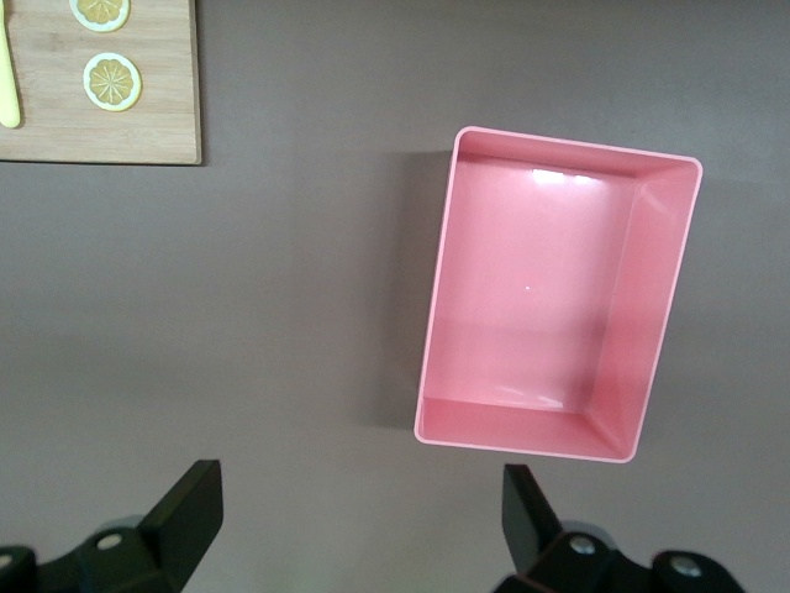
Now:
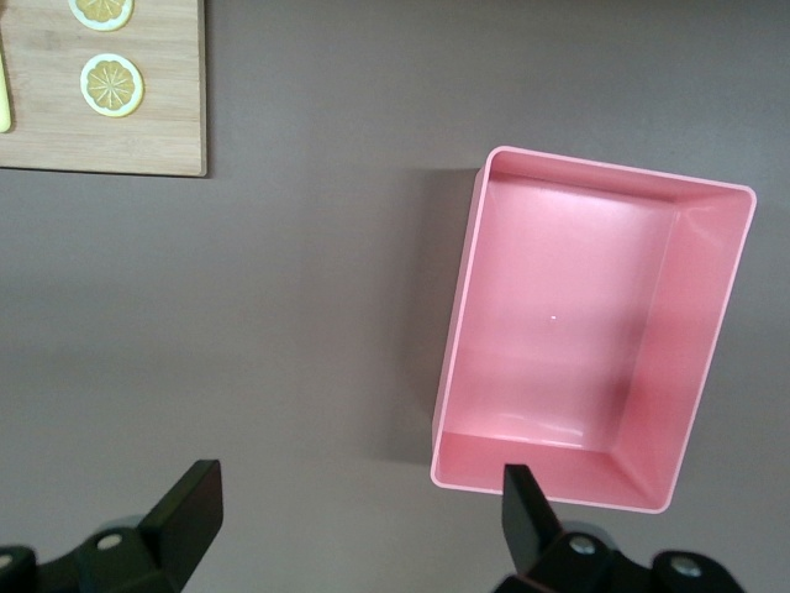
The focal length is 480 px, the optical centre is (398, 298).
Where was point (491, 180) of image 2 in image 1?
[462, 161]
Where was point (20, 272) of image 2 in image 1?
[31, 258]
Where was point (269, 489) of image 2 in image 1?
[268, 456]
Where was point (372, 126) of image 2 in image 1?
[353, 114]
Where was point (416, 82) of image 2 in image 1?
[392, 72]
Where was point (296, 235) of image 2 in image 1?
[286, 217]
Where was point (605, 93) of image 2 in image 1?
[568, 77]
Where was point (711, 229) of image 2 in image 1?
[667, 200]
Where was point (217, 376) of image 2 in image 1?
[217, 350]
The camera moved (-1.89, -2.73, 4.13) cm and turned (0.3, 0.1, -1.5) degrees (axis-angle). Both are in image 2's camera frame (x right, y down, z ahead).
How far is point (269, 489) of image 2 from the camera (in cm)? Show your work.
Match in image 1: (268, 456)
Lens distortion: small
Without the rotation = (268, 456) rotated by (-0.3, -0.1, 1.5) degrees = (263, 455)
Disparity in y = 455 − 489 = -34 px
Pixels from centre = 455 − 298 = 157 px
Depth = (focal length × move down − pixels from centre × move ahead) / disparity = (480 × (-2.73) − 157 × 4.13) / (-34) = (-1310.4 − 648.41) / (-34) = -1958.81 / (-34) = 57.6 cm
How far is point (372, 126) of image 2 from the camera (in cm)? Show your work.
Match in image 1: (353, 114)
Lens distortion: small
Without the rotation = (353, 114) rotated by (-0.3, -0.1, 1.5) degrees = (357, 116)
Disparity in x = 357 − 372 = -15 px
Pixels from centre = 357 − 398 = -41 px
Depth = (focal length × move right − pixels from centre × move ahead) / disparity = (480 × (-1.89) − (-41) × 4.13) / (-15) = (-907.2 − (-169.33)) / (-15) = -737.87 / (-15) = 49.2 cm
